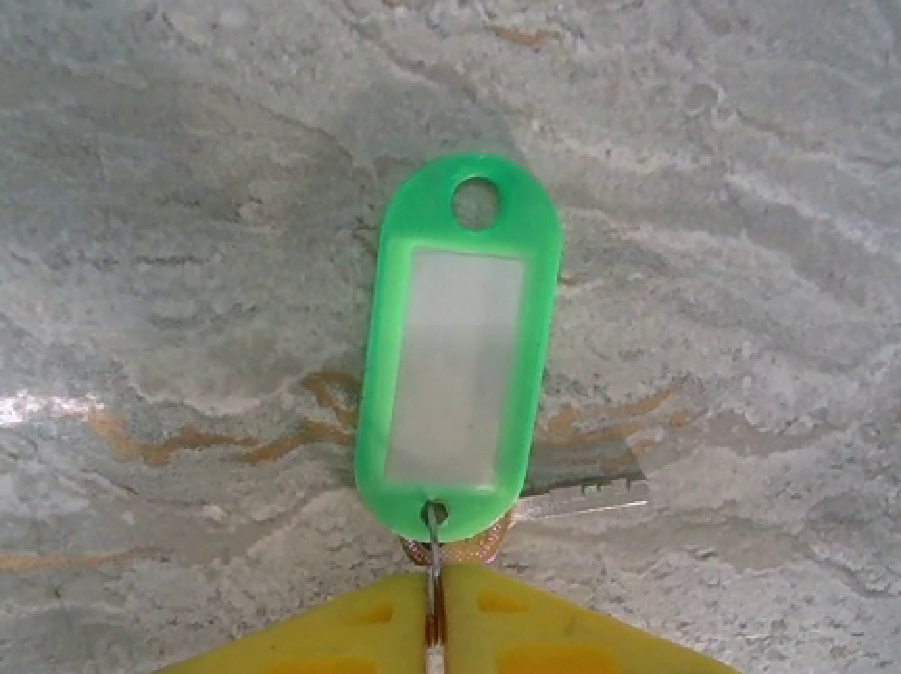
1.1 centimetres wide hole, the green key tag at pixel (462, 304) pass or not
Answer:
nope
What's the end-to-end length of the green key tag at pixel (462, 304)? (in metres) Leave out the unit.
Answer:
0.044
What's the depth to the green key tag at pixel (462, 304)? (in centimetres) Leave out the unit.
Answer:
9.2
